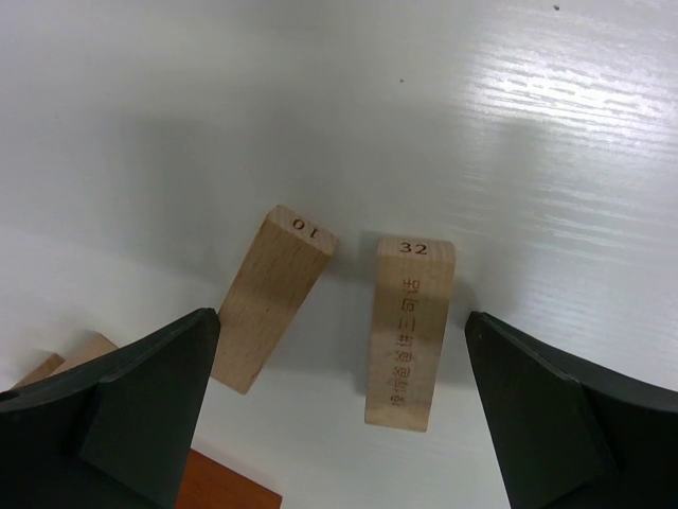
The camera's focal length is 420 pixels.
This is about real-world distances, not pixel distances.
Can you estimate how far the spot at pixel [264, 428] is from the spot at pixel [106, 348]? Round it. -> 3 in.
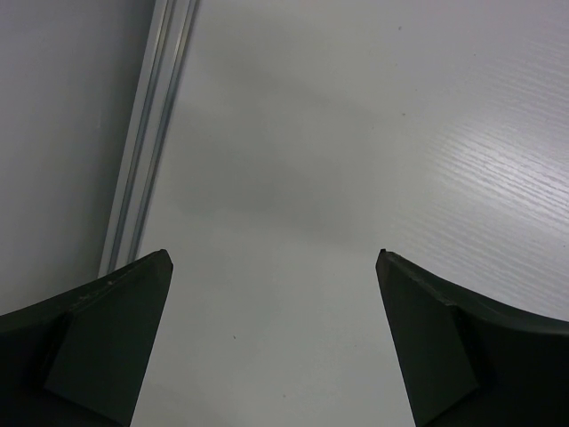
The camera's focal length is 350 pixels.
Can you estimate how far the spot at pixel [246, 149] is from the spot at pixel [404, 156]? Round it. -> 4 in.
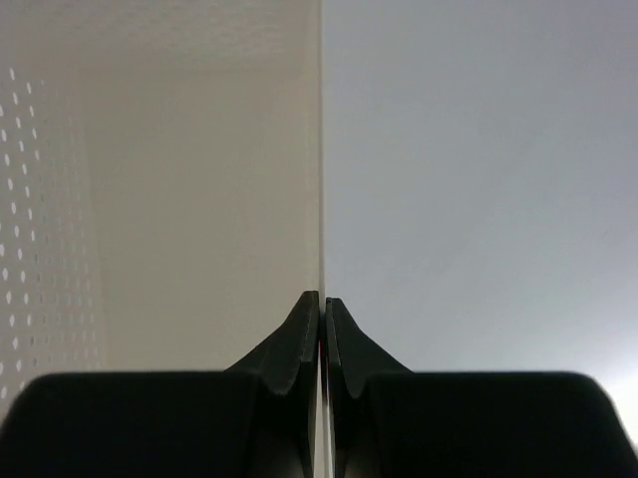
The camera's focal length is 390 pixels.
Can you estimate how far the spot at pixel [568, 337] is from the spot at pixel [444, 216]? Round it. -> 10 in.
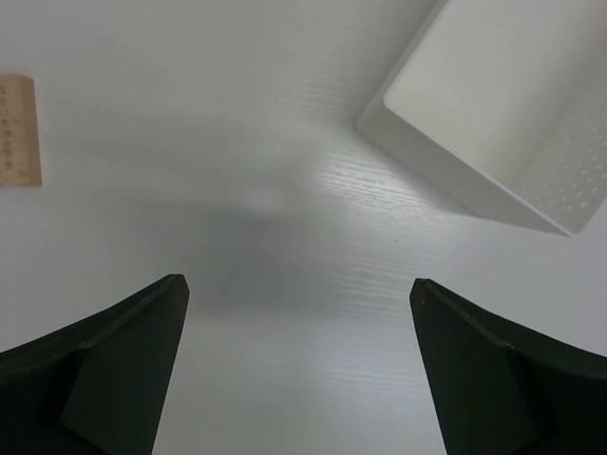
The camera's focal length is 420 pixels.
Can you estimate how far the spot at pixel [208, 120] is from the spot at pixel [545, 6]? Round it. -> 10 in.
